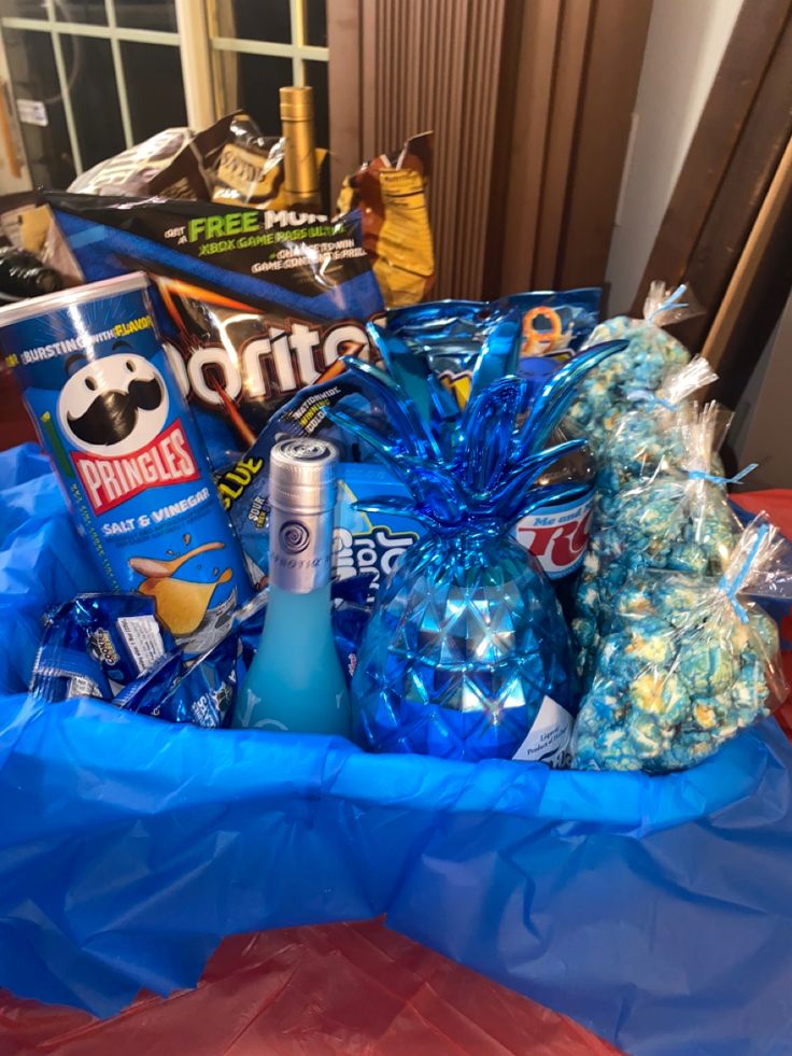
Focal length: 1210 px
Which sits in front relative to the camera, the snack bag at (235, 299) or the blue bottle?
the blue bottle

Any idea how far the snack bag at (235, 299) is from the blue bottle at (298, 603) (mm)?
~206 mm

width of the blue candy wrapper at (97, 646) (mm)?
~52 mm

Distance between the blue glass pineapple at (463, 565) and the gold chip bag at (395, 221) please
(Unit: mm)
~290 mm

